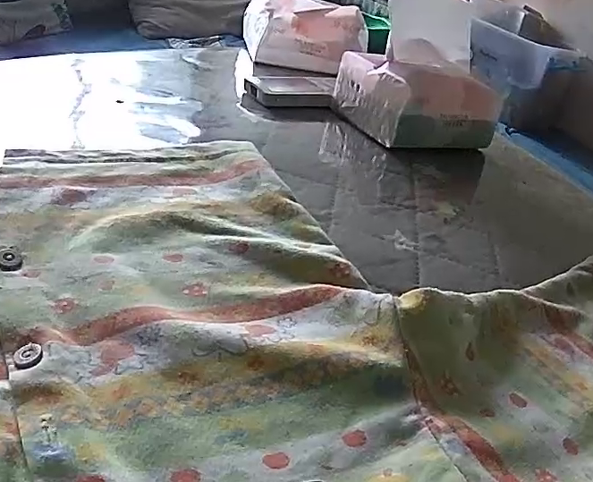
the spot at (421, 249)-the spot at (524, 342) closer to camera ... the spot at (524, 342)
farthest of the quilted table @ (445, 213) and the spot at (357, 326) ... the quilted table @ (445, 213)
farther one between the spot at (151, 182) and the spot at (257, 331) ... the spot at (151, 182)
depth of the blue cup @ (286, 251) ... not found
